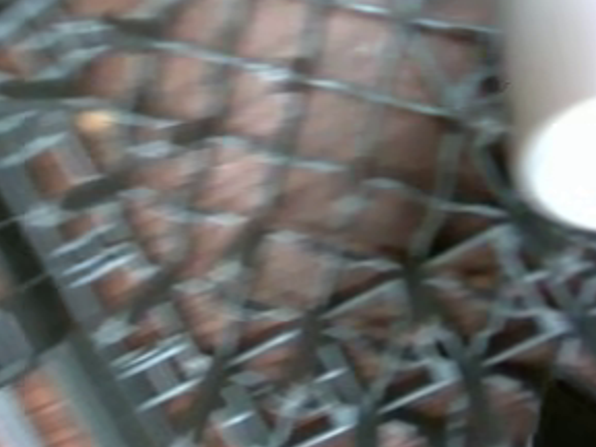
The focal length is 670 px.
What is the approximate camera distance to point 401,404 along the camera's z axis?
0.336 m

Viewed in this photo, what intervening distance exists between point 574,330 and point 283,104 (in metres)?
0.166

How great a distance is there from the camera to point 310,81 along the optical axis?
31.5 centimetres

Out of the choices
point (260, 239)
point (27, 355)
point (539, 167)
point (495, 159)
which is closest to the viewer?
point (539, 167)

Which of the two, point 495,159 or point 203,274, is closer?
point 495,159

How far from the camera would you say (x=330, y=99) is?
0.316 m

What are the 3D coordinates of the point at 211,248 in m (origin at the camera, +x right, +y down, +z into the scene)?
(-0.044, 0.012, 0.335)

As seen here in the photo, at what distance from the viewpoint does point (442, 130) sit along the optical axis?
311mm

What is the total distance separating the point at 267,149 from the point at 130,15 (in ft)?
0.310

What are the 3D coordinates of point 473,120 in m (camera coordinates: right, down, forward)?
(0.077, -0.047, 0.307)

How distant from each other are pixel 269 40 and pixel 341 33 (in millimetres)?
34

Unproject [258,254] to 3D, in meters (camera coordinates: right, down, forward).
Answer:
(-0.020, 0.015, 0.334)

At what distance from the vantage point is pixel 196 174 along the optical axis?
33.1cm

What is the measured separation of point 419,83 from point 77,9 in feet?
0.557

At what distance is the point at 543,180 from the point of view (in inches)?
8.65

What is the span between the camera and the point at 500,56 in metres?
0.302

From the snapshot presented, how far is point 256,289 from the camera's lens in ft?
1.105

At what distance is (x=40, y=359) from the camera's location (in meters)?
0.292

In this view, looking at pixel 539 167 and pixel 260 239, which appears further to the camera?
pixel 260 239

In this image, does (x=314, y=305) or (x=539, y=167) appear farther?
(x=314, y=305)

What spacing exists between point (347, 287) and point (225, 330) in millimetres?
65

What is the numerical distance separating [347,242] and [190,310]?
0.086m

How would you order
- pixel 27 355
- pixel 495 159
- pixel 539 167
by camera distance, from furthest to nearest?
pixel 495 159
pixel 27 355
pixel 539 167
